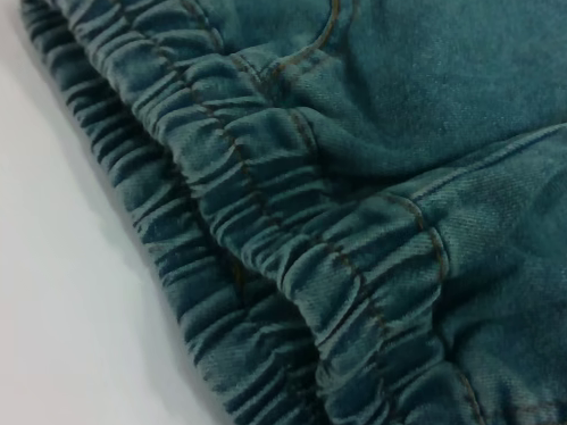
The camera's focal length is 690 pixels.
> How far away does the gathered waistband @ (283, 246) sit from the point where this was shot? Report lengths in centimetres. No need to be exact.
19 cm.
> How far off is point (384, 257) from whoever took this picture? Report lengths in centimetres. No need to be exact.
19 cm.
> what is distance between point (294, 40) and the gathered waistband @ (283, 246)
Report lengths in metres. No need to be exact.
0.09 m.
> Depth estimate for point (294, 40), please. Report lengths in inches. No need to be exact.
10 in.
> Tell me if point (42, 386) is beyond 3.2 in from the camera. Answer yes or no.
Yes.
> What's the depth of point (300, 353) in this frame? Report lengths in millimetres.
191 mm.
